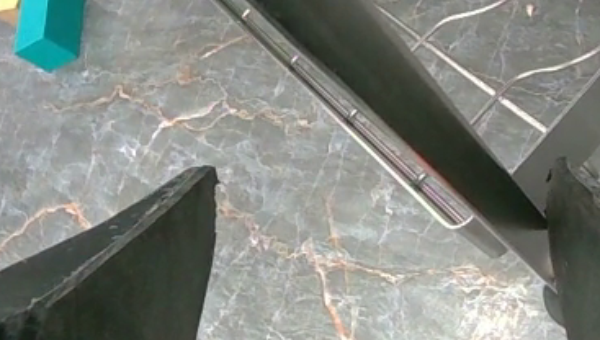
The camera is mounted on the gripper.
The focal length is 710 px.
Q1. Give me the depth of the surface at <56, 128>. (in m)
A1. 0.411 meters or so.

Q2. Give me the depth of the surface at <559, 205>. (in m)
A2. 0.131 meters or so.

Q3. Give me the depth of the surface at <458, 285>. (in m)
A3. 0.248 meters or so.

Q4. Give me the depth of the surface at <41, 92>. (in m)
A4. 0.433 meters or so.

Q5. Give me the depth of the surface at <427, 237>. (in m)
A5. 0.262 meters or so.

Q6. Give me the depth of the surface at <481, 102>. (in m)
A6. 0.268 meters or so.

